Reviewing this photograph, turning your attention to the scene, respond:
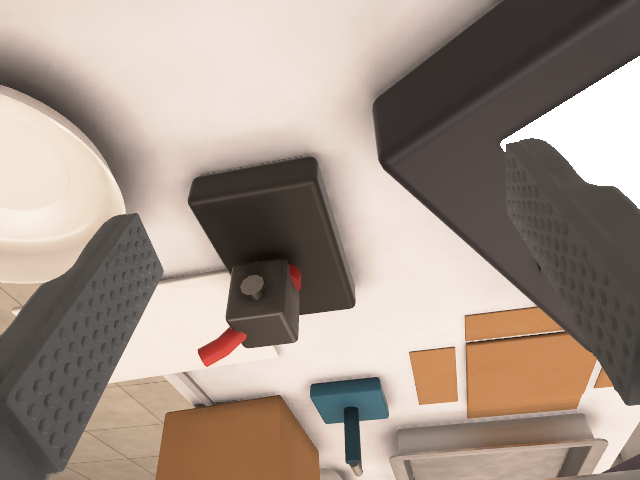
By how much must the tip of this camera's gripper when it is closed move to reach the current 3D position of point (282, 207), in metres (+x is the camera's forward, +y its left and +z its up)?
(0.336, 0.036, 0.023)

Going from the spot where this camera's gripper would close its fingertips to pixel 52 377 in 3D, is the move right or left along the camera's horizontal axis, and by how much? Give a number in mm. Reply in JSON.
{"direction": "left", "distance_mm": 53}

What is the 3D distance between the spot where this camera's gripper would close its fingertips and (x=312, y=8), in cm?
28.7

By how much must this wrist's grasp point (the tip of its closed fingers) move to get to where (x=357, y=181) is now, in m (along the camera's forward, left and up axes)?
(0.365, -0.038, 0.052)

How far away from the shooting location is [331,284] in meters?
0.576

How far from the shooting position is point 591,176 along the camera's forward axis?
38.0cm

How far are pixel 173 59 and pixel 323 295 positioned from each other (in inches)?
12.06

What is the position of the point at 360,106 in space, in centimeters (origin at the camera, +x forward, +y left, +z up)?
(44.4, -3.6, 11.8)

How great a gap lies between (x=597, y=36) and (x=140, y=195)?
42.6 centimetres

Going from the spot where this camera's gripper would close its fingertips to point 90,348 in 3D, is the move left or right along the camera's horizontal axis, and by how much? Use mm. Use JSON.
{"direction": "left", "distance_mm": 53}

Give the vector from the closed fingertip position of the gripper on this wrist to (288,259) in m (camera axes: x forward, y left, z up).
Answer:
(0.395, 0.034, -0.029)

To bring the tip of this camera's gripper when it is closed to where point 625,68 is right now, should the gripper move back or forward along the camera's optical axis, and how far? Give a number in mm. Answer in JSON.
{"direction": "forward", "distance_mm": 170}

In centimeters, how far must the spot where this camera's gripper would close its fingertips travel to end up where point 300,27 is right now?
29.1

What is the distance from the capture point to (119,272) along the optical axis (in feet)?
0.434

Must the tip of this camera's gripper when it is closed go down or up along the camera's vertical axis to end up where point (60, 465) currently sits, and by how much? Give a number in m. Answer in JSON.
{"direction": "down", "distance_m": 0.052}

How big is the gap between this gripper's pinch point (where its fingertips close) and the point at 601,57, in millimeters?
265

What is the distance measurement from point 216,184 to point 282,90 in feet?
0.372

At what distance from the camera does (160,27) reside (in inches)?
15.36

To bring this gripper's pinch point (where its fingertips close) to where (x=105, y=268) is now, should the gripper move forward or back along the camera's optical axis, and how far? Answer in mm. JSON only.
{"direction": "back", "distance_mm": 20}

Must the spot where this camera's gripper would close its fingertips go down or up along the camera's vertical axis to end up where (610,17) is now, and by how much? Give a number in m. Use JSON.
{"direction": "up", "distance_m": 0.123}
